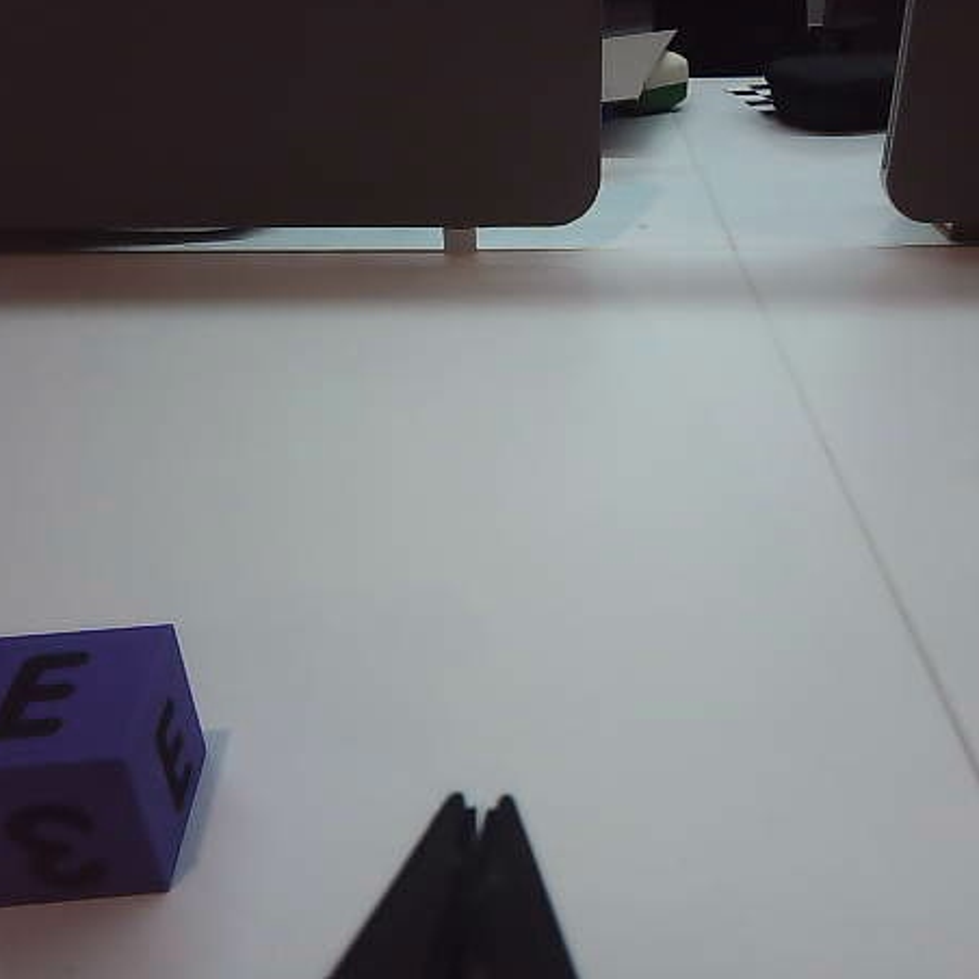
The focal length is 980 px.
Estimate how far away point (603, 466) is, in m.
0.463
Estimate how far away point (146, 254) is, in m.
0.726
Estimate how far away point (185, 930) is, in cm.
25.7
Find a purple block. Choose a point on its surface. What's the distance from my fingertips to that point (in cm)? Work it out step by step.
Where the fingertips would meet: at (485, 839), depth ~ 9.6 cm
Purple block: at (53, 774), depth ~ 23.9 cm
Forward = object depth - fingertip depth = 23.9 - 9.6 = 14.3 cm
Right of the fingertips ~ -11.8 cm
Down from the fingertips ~ 4.0 cm
Straight-line distance = sqrt(forward**2 + right**2 + down**2) = sqrt(14.3**2 + (-11.8)**2 + 4.0**2) = 19.0 cm
